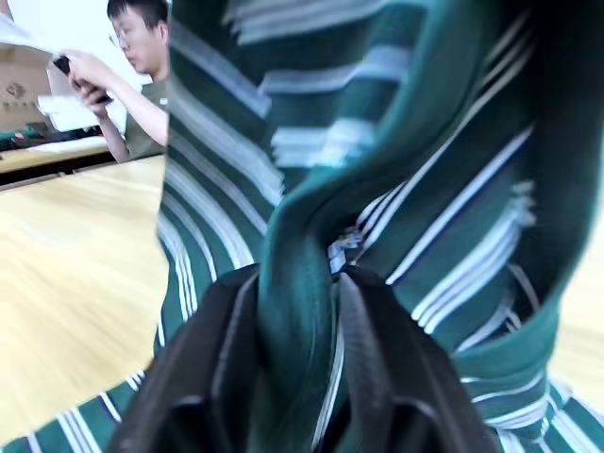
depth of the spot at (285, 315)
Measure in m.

0.081 metres

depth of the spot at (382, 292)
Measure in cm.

7.4 centimetres

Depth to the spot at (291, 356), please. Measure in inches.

3.3 inches

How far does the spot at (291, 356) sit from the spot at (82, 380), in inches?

6.9 inches

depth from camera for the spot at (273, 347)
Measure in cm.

8.0 centimetres

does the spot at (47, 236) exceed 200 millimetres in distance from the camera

yep

